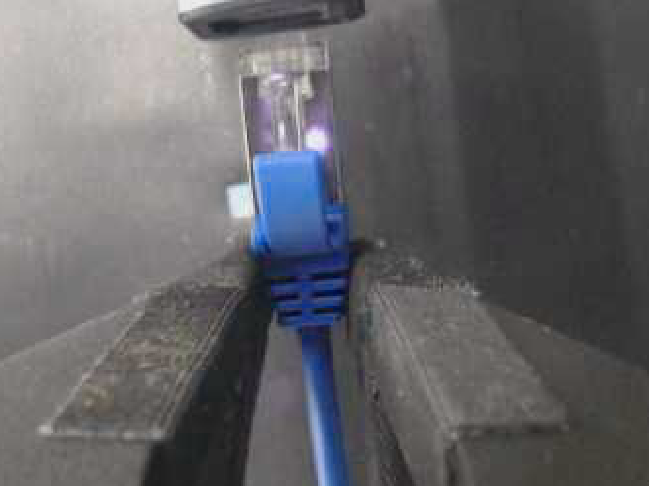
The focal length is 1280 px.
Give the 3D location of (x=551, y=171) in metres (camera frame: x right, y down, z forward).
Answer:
(0.042, -0.013, 0.237)

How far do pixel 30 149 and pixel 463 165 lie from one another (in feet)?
0.279

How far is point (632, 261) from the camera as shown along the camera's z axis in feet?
0.758

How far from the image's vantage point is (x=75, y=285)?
24.5 centimetres

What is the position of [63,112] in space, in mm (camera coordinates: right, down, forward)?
(-52, -26, 251)

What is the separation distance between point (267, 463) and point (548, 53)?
93mm

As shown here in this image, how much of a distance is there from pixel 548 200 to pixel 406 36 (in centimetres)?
4.1

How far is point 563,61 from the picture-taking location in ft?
0.789

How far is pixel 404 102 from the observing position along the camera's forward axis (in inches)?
9.47

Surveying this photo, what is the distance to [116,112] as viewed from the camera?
9.82 inches

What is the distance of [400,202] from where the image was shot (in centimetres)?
23.8

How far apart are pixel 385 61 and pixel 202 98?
0.036m

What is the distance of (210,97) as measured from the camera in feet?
0.808

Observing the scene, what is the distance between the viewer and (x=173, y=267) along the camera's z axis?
241 mm

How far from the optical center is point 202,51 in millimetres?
249

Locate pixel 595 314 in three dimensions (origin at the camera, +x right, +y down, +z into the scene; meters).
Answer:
(0.049, 0.013, 0.231)

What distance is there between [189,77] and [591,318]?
0.089m
